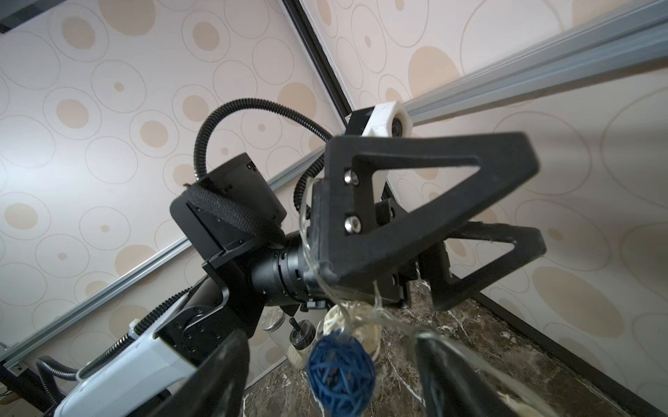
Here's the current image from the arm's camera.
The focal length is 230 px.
Input: lateral offset of the blue ball near (339, 372) from the gripper fingers (cm)? Format: JSON Use signs: + is right.
Output: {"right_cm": 0.2}
